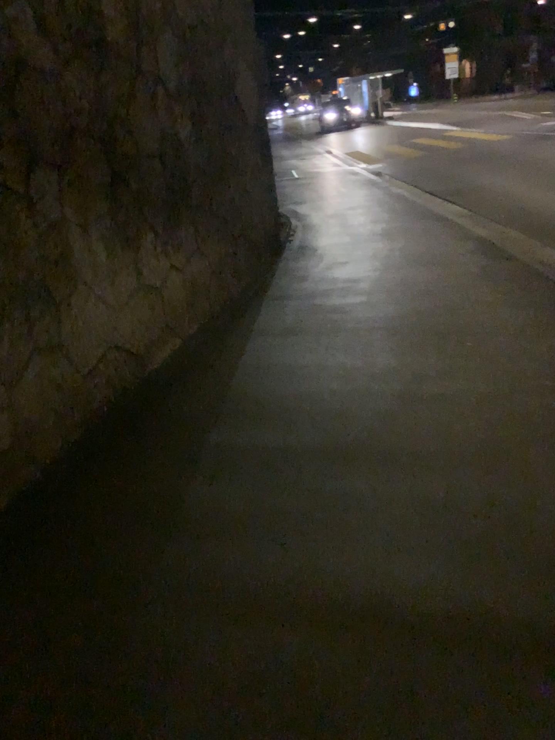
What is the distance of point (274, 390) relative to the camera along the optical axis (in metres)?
3.41

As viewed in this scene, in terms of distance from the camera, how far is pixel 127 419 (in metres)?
3.26

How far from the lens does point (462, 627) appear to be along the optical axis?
70.1 inches

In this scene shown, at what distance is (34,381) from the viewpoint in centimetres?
281

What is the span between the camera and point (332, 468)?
263cm

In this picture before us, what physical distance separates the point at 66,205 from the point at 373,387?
1.84 metres

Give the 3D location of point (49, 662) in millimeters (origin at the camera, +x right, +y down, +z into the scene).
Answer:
(-674, 891, 1812)

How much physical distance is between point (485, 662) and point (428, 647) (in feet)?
0.51

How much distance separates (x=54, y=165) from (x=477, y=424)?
7.77ft

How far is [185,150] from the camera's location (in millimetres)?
4371

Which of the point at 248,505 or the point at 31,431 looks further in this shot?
the point at 31,431

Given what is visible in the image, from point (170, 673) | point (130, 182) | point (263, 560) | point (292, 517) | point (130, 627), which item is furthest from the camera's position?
point (130, 182)

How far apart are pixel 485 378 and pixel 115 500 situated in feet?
6.61

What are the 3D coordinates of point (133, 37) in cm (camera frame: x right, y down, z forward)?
(-86, -196, 368)

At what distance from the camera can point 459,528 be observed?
2186 mm

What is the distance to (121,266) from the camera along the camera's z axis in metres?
3.54

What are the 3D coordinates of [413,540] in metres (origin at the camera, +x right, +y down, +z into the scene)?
(0.48, 0.63, 2.15)

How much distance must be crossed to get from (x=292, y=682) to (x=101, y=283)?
233 centimetres

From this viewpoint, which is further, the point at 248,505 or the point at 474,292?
the point at 474,292

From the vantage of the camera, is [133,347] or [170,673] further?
[133,347]

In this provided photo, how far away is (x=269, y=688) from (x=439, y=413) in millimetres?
1689

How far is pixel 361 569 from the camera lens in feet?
6.71

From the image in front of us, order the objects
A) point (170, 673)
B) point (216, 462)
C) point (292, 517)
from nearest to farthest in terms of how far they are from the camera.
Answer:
point (170, 673) → point (292, 517) → point (216, 462)
